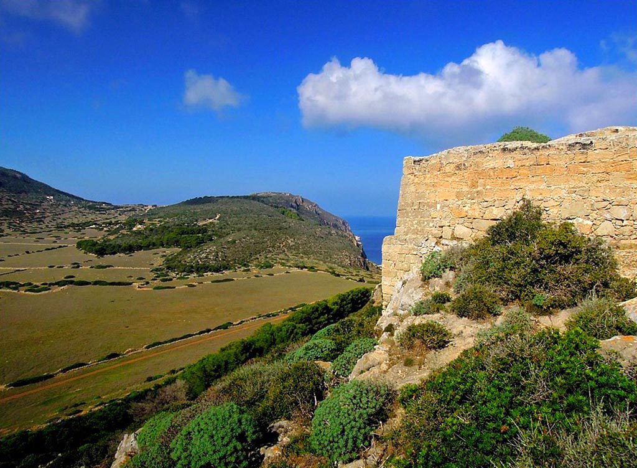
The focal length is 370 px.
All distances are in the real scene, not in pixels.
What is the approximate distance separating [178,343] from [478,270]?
22.4 meters

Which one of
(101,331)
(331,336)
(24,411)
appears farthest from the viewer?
(101,331)

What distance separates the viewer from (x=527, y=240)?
7.30 m

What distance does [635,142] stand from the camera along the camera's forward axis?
6.62 metres

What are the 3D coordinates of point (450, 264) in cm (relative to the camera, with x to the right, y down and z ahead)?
(308, 72, 857)

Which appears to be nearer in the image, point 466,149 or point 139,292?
point 466,149

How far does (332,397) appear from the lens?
19.9ft

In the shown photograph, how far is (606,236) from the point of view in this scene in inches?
269

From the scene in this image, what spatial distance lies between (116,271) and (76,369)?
88.8ft

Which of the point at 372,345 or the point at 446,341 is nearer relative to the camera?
the point at 446,341

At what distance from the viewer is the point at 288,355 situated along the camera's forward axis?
1145 centimetres

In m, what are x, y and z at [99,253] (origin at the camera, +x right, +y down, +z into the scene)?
(-31.65, 2.83, 52.84)

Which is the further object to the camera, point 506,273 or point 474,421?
point 506,273

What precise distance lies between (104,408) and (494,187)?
54.0ft

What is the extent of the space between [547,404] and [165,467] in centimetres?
580

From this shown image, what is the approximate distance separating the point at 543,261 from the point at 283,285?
114 feet

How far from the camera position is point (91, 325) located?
28.0 metres

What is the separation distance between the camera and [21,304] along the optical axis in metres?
31.9

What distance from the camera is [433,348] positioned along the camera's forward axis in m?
6.64

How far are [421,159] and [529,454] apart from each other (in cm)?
798

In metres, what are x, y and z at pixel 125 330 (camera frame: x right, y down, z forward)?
(-14.38, 7.16, 27.27)

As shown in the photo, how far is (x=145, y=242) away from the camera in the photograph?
5756cm

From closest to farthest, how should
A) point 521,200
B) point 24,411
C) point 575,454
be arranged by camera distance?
point 575,454 → point 521,200 → point 24,411
